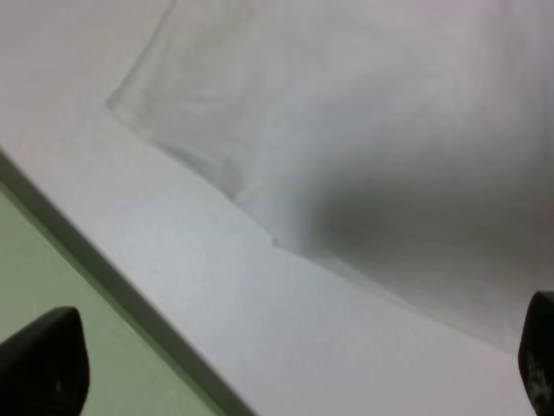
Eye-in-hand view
does the shirt at (389, 130) sit further than 11 centimetres away from the lens
True or false?
True.
How distant is the shirt at (389, 130) from pixel (394, 171)? Round it.
About 2 centimetres.
Is the gap between the camera and pixel (202, 221) smaller than 40 centimetres? True or false?
True.
Give the depth of pixel (220, 198) relative to the camera. Round it.
About 27 centimetres.
distance from camera to pixel (365, 329)? Round it.
About 26 centimetres.
Checking: how far is pixel (394, 171) from my camera right now? Round it.
About 25 centimetres.
what depth is pixel (49, 47) at
Round it.
About 27 centimetres.
What distance separates pixel (490, 237) from the camera? Round it.
About 25 centimetres.
